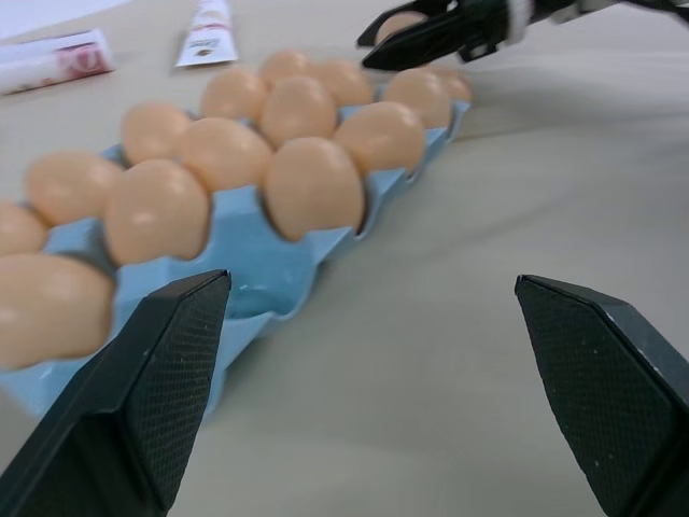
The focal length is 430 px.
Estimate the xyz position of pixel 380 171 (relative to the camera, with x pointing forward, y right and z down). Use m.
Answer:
(0.192, 0.016, -0.040)

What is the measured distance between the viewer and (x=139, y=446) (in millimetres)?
59

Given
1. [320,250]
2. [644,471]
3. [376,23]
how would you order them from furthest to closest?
[376,23] > [320,250] > [644,471]

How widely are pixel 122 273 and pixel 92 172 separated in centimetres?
5.2

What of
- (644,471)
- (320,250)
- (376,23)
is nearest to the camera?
(644,471)

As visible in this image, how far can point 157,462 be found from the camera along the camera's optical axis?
2.50 inches

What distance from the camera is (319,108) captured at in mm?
216

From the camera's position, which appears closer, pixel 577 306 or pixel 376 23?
pixel 577 306

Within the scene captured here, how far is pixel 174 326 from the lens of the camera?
0.07 metres

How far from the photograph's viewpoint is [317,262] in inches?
6.46

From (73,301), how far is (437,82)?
20.1cm

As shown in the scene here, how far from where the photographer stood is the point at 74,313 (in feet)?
0.48

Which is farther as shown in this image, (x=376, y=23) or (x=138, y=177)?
(x=376, y=23)

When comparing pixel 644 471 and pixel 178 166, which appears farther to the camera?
pixel 178 166

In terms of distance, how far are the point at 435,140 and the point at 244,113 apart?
10.3 centimetres

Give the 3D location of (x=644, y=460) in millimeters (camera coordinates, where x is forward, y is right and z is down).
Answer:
(62, 44, 30)

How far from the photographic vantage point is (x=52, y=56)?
39.2 cm

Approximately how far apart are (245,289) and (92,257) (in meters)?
0.06

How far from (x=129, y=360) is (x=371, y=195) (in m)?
0.14

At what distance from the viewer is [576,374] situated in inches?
3.06

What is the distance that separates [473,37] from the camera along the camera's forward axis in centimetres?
25.3

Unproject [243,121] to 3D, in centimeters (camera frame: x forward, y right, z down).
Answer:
(22.9, -5.4, -7.5)

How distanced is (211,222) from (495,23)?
7.86 inches
